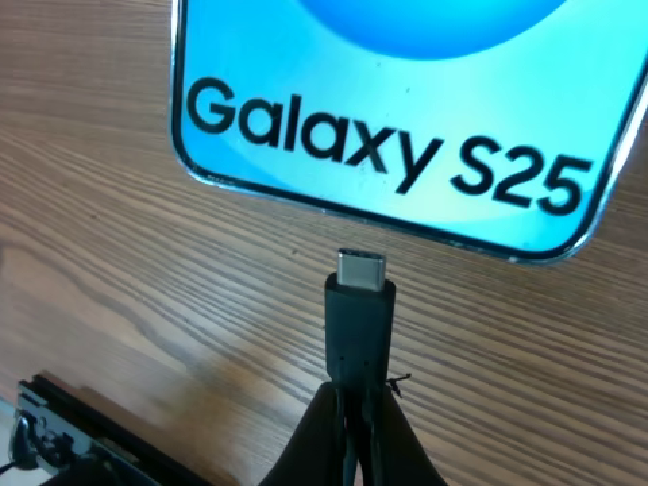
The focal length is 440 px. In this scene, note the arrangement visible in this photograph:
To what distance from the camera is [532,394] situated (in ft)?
0.76

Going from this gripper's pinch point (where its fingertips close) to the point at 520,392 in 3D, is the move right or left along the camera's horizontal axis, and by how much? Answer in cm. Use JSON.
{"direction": "right", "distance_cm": 10.2}

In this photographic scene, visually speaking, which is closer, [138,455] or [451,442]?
[451,442]

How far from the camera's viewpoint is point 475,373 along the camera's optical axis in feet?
0.80

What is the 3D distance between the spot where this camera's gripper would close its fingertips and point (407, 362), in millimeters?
179

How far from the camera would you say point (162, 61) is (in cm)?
32.3

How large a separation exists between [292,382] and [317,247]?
0.327 feet

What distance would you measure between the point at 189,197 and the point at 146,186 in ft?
0.15

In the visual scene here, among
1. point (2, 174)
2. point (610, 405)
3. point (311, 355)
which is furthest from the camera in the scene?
point (2, 174)

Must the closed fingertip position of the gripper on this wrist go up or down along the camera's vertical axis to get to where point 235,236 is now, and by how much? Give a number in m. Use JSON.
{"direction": "up", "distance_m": 0.039}

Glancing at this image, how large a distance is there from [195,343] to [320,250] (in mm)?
139

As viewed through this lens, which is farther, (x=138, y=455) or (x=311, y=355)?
(x=138, y=455)

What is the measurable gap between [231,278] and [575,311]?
22.2 centimetres

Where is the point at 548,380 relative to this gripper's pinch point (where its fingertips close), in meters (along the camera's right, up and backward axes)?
(0.114, -0.039, -0.131)

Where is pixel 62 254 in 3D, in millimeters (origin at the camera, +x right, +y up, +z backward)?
(-234, -10, -410)

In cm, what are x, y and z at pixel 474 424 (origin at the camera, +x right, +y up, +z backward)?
(8.8, -10.6, -24.9)

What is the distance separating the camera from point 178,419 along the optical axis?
37.0 cm

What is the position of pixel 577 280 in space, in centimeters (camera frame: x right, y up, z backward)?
(12.8, -1.9, -21.2)

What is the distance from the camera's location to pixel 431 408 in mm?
260

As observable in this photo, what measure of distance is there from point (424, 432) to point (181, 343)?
199 mm

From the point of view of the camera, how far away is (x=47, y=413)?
411 millimetres

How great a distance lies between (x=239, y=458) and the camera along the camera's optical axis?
1.128 feet

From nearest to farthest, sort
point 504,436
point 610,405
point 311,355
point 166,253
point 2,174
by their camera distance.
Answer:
point 610,405
point 504,436
point 311,355
point 166,253
point 2,174

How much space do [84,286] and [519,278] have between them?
362 millimetres

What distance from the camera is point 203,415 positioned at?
35.6cm

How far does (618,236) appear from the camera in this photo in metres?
0.20

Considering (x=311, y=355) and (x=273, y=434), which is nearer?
(x=311, y=355)
